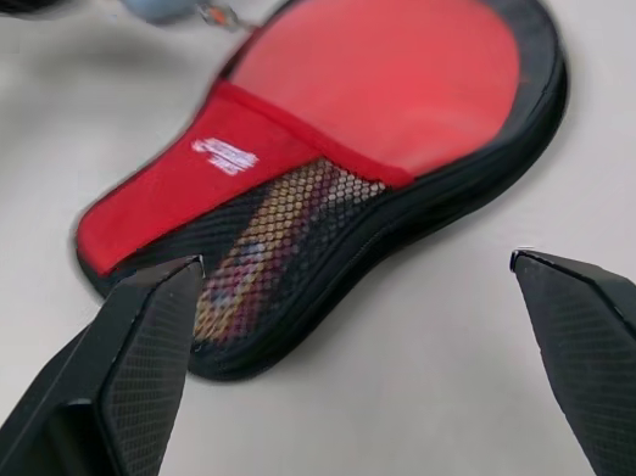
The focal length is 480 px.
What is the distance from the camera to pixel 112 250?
0.216 meters

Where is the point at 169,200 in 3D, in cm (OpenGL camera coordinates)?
(-7.0, 1.8, -22.4)

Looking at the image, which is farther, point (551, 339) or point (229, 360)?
point (229, 360)

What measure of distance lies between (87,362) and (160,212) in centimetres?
16.7

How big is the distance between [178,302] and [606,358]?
0.234 feet

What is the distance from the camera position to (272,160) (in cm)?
22.3

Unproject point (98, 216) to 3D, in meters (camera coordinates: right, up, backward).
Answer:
(-0.107, 0.011, -0.230)

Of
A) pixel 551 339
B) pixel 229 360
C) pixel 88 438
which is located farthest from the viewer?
pixel 229 360

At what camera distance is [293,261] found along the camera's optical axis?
0.197m

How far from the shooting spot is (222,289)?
7.75 inches

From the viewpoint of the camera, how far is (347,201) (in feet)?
0.673

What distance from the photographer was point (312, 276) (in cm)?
19.4

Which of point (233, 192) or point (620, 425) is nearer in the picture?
point (620, 425)

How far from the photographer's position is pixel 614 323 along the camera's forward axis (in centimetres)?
7.1

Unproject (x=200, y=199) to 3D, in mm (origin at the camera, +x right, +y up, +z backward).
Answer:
(-55, 18, -221)

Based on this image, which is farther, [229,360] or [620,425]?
[229,360]

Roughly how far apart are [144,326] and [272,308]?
0.121 m

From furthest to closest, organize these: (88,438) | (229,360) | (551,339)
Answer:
(229,360) > (551,339) > (88,438)

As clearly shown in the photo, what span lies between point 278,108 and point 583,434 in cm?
19.5

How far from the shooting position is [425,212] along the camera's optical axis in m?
0.208

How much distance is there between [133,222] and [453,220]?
0.485 ft

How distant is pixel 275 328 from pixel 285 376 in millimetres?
27

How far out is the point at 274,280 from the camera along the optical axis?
0.195 m
